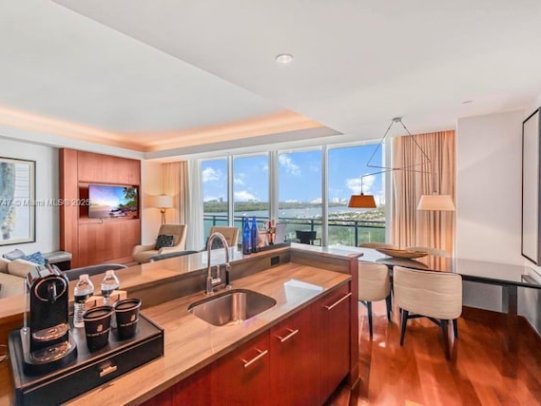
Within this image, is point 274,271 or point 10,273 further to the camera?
point 10,273

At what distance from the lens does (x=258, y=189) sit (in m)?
6.21

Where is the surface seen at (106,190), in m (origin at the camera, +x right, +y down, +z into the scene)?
(-3.48, -0.26, 5.91)

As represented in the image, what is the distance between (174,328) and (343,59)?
1.94 metres

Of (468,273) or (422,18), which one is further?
(468,273)

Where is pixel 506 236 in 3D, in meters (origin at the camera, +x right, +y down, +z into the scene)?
(2.69, 0.38, 3.16)

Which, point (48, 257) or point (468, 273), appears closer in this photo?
point (468, 273)

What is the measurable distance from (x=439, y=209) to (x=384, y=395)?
2.09 metres

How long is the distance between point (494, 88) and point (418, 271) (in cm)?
175

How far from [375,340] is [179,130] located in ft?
15.8

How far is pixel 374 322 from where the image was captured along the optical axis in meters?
3.26

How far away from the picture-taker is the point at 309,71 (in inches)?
83.0

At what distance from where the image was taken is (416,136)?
14.0 ft

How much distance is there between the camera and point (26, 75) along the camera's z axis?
2.96 meters

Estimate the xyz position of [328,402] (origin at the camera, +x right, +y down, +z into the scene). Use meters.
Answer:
(0.42, 1.43, 1.99)

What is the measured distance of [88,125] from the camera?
16.3ft

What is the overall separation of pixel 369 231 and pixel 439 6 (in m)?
4.01

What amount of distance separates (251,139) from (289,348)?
411 cm

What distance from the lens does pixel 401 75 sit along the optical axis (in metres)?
2.17

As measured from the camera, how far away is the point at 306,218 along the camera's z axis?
18.6 feet

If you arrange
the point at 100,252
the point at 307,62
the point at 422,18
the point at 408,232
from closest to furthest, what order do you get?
1. the point at 422,18
2. the point at 307,62
3. the point at 408,232
4. the point at 100,252

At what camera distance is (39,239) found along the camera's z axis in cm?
496

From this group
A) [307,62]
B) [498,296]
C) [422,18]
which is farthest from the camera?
[498,296]
